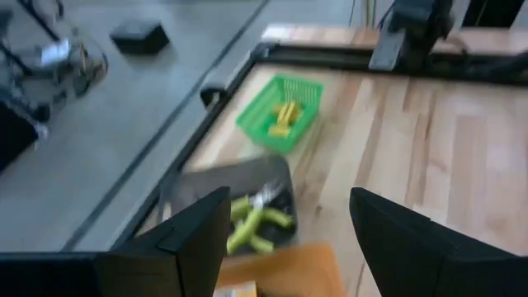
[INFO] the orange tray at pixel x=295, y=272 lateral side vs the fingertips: Right.
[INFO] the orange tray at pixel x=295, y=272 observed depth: 35.3 centimetres.
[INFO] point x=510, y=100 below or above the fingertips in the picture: Above.
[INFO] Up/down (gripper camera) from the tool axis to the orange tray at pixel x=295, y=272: Down.
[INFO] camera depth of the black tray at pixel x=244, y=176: 42.8 centimetres.
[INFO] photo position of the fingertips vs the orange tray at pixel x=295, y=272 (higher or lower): Higher.
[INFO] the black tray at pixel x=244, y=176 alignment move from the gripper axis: 4.6 centimetres to the left, 12.8 centimetres down.
